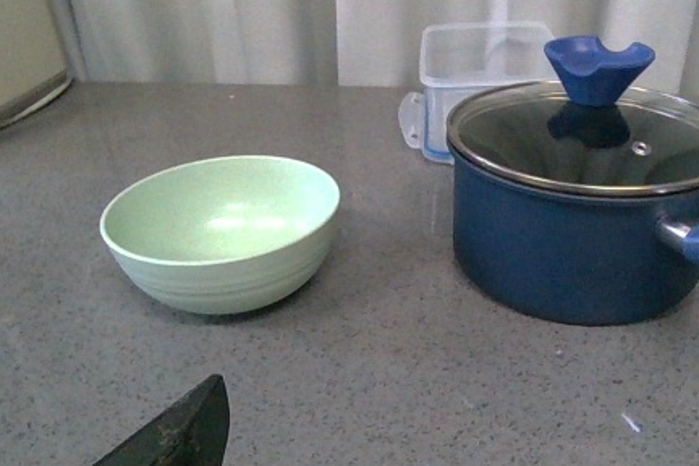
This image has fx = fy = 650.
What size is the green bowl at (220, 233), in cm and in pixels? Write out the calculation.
Physical span ~ 12.5 cm
Edge pixels: (101, 235), (334, 235)
Span in the image = 334 - 101 = 233 px
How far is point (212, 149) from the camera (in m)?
0.597
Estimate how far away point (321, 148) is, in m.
0.601
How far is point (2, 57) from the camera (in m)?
0.635
